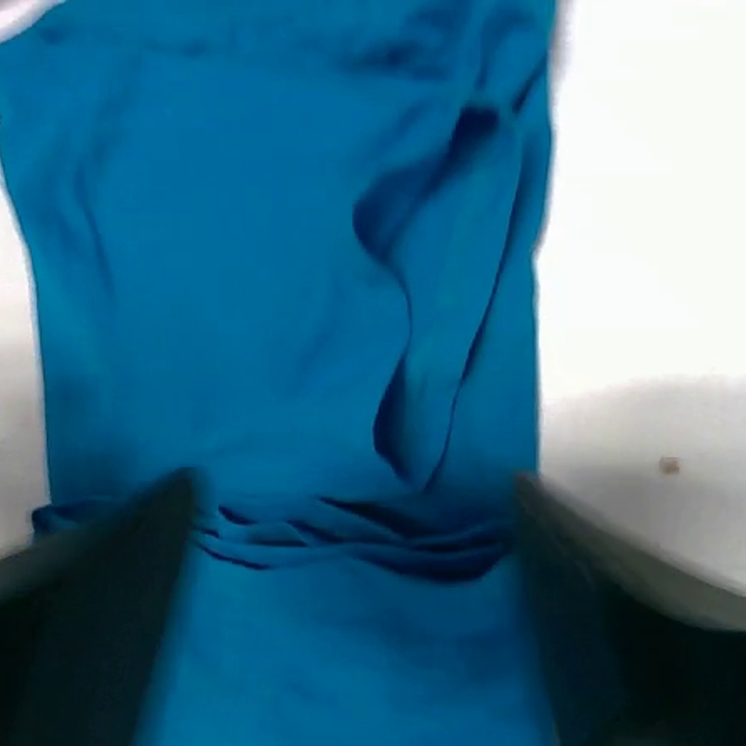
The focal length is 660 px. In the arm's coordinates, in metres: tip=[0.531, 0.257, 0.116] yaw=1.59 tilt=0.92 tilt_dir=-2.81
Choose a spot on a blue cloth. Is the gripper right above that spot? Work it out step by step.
Blue cloth: pixel (281, 199)
Going straight down, the gripper lands at: (458, 451)
Gap right in the picture ≈ -0.068 m
Gap up in the picture ≈ 0.094 m
Picture right, in the arm's axes = (cos(yaw), sin(yaw)) = (cos(1.59), sin(1.59)) = (-0.019, 1.000)
Picture up, in the arm's axes = (-sin(yaw), cos(yaw)) = (-1.000, -0.019)
Move = gap right × picture right + gap up × picture up = -0.068 × (-0.019, 1.000) + 0.094 × (-1.000, -0.019) = (-0.093, -0.070) m
New position = tip + move = (0.531, 0.257) + (-0.093, -0.070) = (0.438, 0.187) m
Length of the move = √((-0.093)² + (-0.070)²) = 0.116 m
Lined up (within 0.02 m)? 0.116 ≥ 0.02, so no
